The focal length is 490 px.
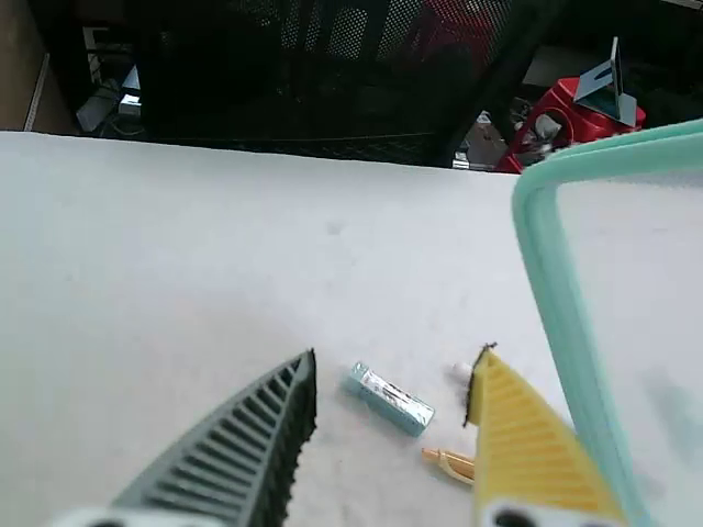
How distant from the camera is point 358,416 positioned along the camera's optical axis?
31.3 cm

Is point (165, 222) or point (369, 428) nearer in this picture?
point (369, 428)

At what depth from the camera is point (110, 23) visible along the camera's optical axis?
147.9cm

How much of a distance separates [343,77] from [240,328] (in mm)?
379

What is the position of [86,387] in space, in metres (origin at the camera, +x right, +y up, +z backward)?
(-0.155, -0.071, -0.290)

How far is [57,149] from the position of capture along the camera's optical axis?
1.354ft

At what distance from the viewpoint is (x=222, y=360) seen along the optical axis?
319mm

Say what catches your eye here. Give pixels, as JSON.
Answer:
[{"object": "pouch", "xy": [637, 309]}]

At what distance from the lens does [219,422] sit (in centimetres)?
9.7

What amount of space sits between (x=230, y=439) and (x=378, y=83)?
582 millimetres

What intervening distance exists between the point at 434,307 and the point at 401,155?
1.291 ft

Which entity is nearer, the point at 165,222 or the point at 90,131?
the point at 165,222

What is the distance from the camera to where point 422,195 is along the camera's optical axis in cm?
47.5

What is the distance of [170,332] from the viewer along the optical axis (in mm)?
325

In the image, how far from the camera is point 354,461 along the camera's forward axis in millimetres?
293

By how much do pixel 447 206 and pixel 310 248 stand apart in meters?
0.152

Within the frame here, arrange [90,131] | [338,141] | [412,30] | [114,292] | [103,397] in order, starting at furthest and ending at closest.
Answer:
1. [90,131]
2. [338,141]
3. [412,30]
4. [114,292]
5. [103,397]

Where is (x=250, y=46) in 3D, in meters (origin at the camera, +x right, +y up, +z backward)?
(-0.112, 0.243, -0.552)
